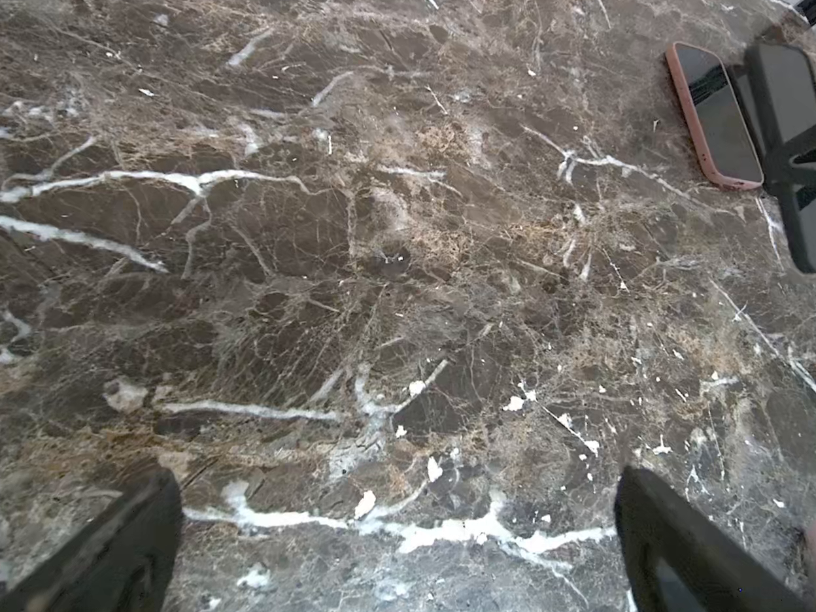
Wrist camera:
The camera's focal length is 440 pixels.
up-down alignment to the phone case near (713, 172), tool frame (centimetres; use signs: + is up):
-3.5
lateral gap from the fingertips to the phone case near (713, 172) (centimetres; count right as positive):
29.1
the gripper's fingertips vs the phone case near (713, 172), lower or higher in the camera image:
lower
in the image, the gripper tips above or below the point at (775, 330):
below
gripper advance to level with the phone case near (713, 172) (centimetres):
32.3
